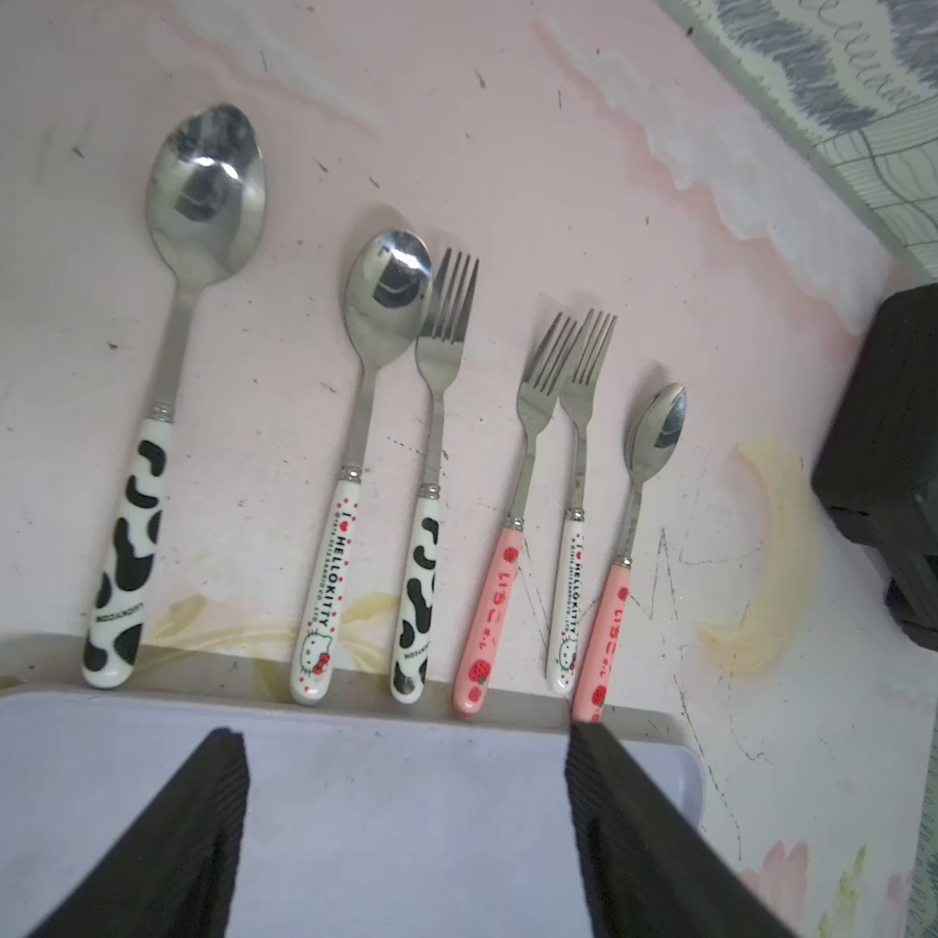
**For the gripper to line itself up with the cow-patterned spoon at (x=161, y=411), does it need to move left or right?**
Left

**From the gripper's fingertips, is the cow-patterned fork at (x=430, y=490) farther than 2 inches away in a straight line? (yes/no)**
Yes

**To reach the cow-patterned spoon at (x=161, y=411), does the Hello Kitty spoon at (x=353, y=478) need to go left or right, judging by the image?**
Left

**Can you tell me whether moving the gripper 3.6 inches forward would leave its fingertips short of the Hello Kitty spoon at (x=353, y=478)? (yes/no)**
Yes

